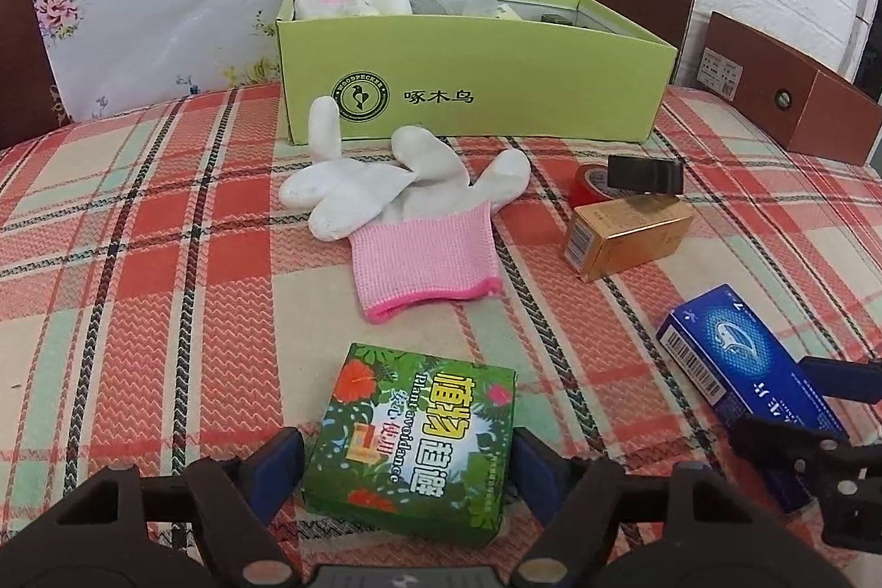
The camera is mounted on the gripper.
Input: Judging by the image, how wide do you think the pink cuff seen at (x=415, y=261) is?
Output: 6.4 centimeters.
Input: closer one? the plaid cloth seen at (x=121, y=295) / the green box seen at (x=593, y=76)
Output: The plaid cloth.
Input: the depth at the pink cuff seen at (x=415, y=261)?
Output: 21.3 centimeters.
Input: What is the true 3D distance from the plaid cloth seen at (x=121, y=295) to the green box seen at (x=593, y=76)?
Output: 32.4 centimeters.
